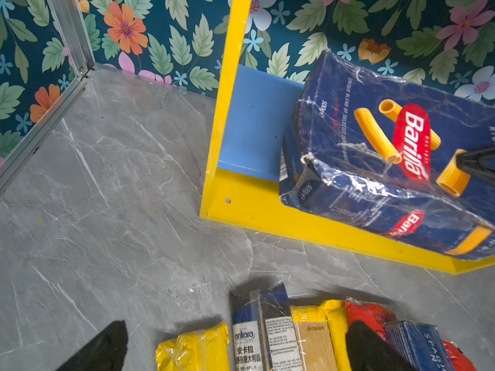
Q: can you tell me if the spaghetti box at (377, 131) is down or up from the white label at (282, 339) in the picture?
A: up
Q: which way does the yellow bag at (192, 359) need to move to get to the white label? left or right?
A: right
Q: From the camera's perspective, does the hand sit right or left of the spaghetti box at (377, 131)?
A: left
